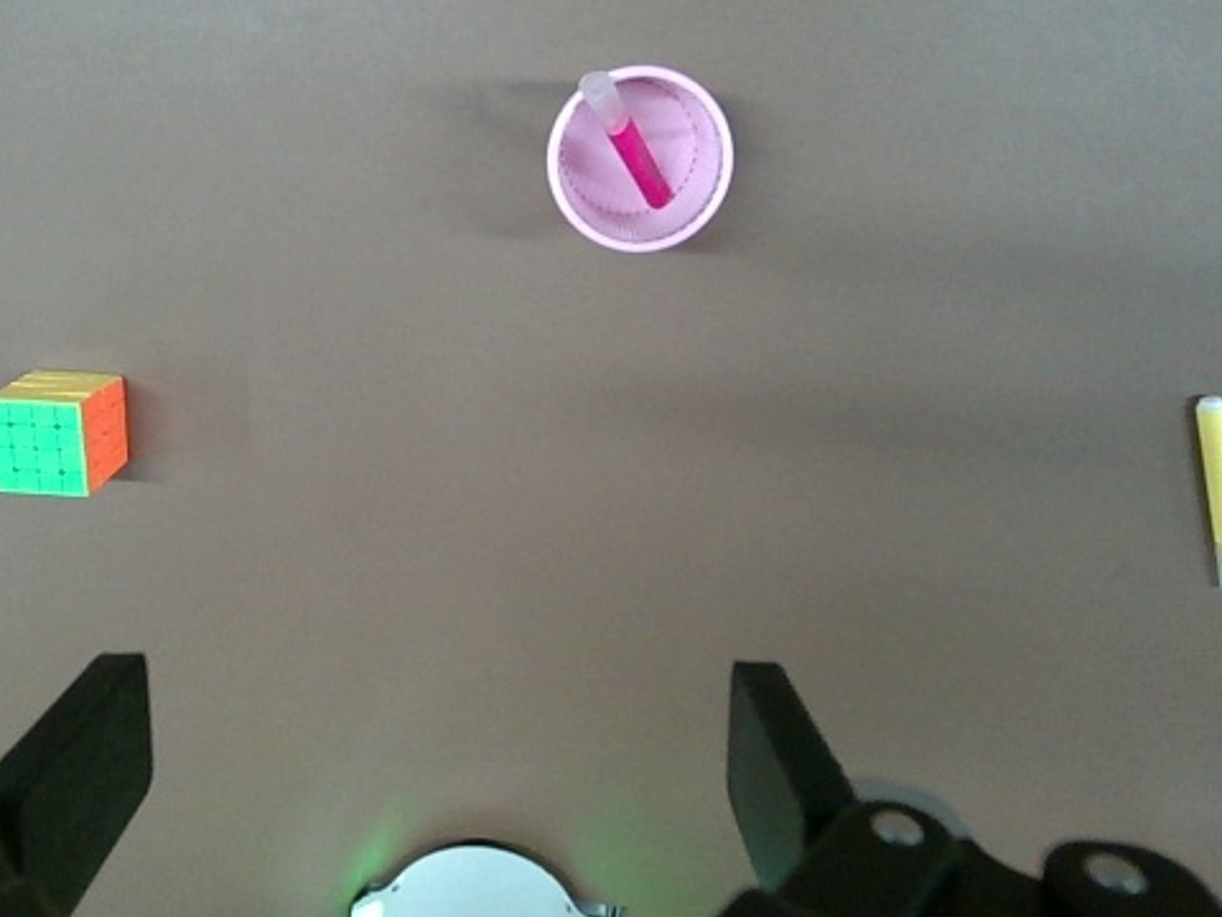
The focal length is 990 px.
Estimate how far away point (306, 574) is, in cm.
65.3
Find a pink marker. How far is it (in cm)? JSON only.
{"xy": [599, 87], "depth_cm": 46.2}
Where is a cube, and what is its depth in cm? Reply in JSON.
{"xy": [54, 426], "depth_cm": 57.3}
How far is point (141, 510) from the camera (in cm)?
64.8
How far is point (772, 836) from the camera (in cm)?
12.7
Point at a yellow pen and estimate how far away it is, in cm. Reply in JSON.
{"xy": [1215, 436], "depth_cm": 58.7}
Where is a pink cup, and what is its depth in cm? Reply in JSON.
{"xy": [655, 105], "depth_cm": 55.6}
